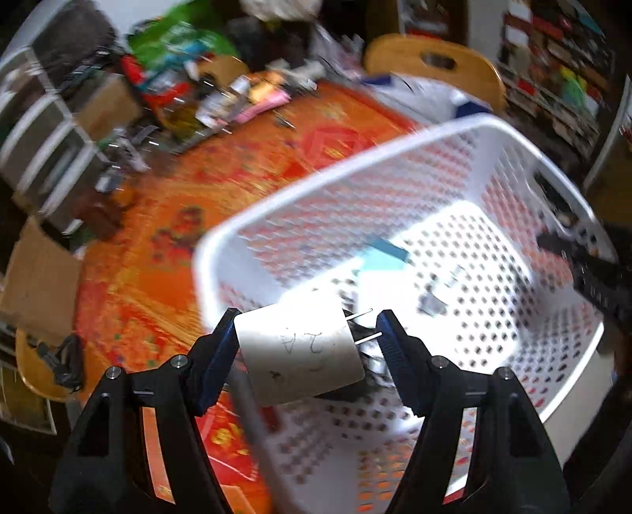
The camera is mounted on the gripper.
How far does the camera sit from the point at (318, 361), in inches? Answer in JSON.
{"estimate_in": 4}
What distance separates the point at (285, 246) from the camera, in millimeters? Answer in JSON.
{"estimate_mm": 216}
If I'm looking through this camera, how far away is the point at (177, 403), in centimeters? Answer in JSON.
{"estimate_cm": 5}
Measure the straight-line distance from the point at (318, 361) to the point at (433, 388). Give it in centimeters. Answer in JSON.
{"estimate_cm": 5}
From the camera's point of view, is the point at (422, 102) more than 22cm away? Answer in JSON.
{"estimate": true}
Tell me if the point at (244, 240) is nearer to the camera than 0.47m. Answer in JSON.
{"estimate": true}
